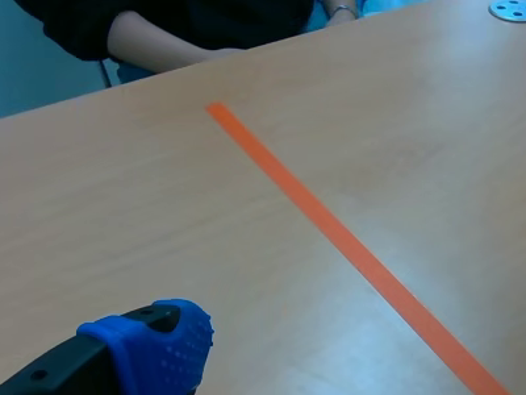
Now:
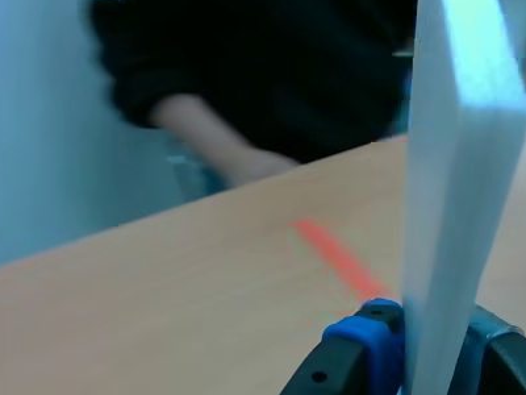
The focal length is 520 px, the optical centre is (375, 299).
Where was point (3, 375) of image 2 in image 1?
out of view
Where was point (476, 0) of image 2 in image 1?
moved
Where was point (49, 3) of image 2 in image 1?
out of view
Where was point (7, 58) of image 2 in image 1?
out of view
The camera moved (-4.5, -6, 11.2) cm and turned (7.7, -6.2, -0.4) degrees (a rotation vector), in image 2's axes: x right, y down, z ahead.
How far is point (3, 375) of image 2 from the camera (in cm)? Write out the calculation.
Match in image 1: out of view, so can't triangulate
Depth by eye: about 36.3 cm
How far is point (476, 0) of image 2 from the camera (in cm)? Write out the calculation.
Match in image 1: it moved, so can't triangulate
Depth by eye: about 6.4 cm
